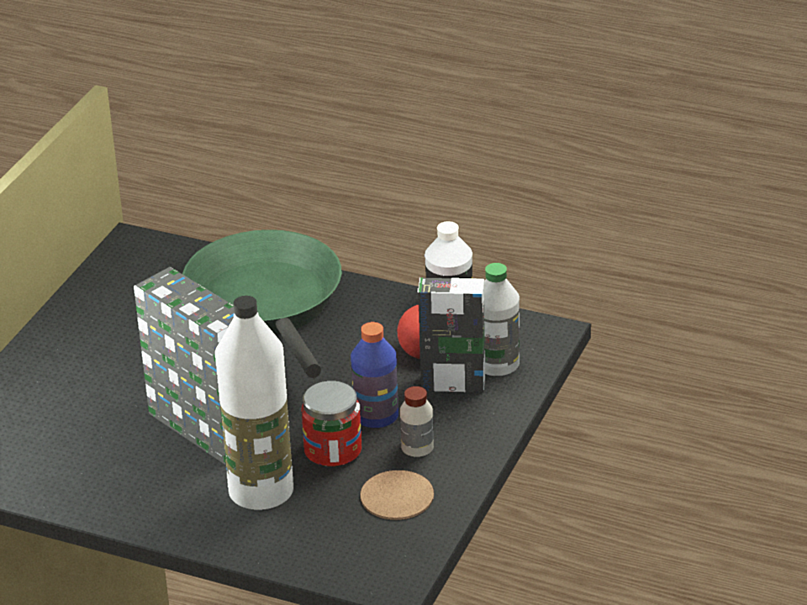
Relative to the camera, the surface at <402, 413> sits at a depth of 3.27 m.
Relative to the camera, the bottle seen at <375, 377> sits at a depth of 3.30 m.
Relative to the camera, the surface at <180, 416> sits at a depth of 3.33 m.
Relative to the camera, the pan seen at <272, 277> sits at a depth of 3.65 m.
Relative to the camera, the surface at <793, 459> sits at a depth of 4.73 m.
Relative to the camera, the surface at <155, 295> sits at a depth of 3.24 m.
Relative to the camera, the surface at <211, 391> sits at a depth of 3.23 m.
In this image, the depth of the surface at <310, 106> is roughly 5.90 m.
